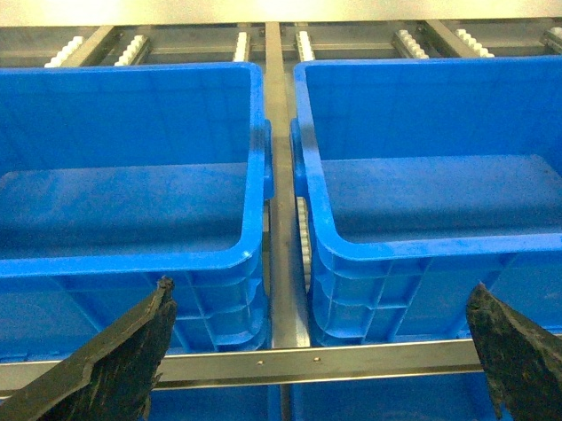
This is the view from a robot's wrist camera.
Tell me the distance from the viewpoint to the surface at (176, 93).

~47.3cm

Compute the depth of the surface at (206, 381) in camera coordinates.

~38.6cm

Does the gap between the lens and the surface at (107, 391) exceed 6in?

nope

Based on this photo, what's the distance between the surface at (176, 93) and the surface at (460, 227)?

~42.0cm

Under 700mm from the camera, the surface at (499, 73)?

yep

